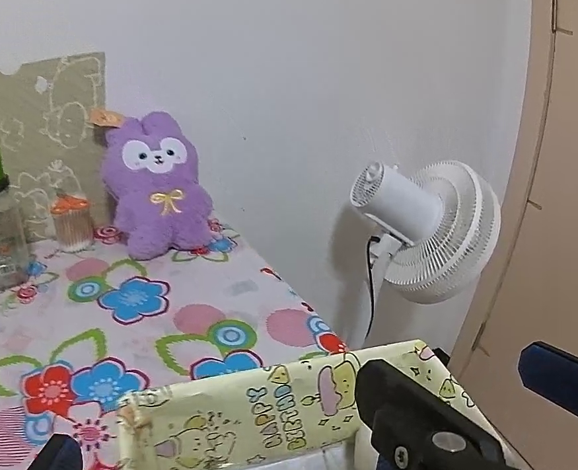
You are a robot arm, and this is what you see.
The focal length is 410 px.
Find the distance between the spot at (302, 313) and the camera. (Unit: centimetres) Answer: 43.6 cm
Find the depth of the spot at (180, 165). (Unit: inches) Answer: 21.2 in
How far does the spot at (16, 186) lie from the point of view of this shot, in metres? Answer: 0.511 m
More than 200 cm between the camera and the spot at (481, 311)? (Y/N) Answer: N
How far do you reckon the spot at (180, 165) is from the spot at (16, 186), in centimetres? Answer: 25.4 cm
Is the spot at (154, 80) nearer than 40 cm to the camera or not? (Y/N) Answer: N
